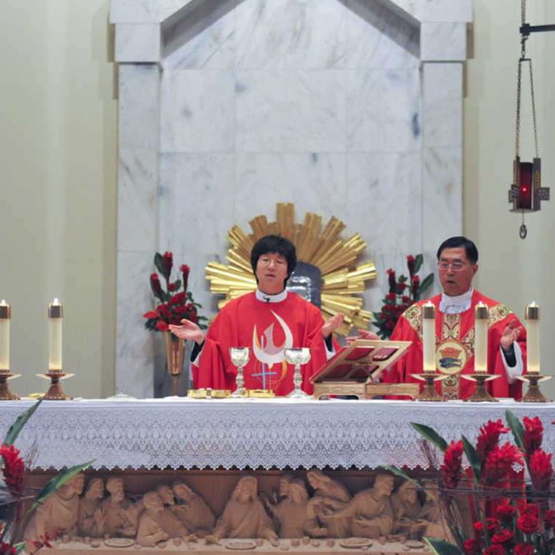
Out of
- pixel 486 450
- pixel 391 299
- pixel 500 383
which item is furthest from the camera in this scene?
pixel 391 299

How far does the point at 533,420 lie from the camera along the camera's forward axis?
4460 mm

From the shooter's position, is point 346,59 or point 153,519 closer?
point 153,519

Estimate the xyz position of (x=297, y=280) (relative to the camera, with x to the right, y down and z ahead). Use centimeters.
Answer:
(15, 2, 1416)

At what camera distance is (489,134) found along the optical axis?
14.9m

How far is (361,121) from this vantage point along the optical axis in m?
14.9

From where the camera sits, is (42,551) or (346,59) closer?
(42,551)

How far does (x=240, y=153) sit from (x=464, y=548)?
10.6 metres

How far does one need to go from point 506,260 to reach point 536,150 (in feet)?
3.71

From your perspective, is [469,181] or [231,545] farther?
[469,181]

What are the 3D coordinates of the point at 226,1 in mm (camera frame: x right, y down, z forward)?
(-419, -2259, 15157)

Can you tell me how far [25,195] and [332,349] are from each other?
5.62 metres

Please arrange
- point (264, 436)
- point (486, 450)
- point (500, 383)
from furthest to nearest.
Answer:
point (500, 383)
point (264, 436)
point (486, 450)

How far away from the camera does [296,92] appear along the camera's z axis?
14942 millimetres

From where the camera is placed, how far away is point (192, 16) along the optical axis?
1512 cm

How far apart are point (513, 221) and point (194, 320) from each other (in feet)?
9.20

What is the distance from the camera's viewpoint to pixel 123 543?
7431 millimetres

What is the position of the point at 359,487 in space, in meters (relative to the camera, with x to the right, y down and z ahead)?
(0.34, 0.86, 7.62)

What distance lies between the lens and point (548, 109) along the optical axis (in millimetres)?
14580

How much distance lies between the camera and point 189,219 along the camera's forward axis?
14.8m

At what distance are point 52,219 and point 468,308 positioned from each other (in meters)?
5.44

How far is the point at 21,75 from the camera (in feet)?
48.7

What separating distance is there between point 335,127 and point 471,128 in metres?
1.09
